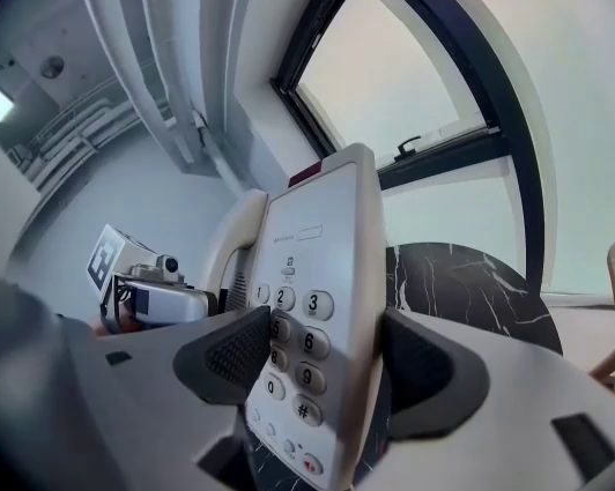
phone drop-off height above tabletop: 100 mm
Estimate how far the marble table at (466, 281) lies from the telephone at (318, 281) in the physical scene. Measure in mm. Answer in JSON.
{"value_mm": 390}
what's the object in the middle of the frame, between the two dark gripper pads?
It's a white push-button telephone.
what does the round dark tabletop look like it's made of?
black marble with white veins
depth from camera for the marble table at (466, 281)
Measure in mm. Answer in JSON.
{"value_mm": 288}
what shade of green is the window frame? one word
Black
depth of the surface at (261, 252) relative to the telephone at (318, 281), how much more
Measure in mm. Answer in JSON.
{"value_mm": 34}
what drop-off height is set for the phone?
100 mm above the tabletop
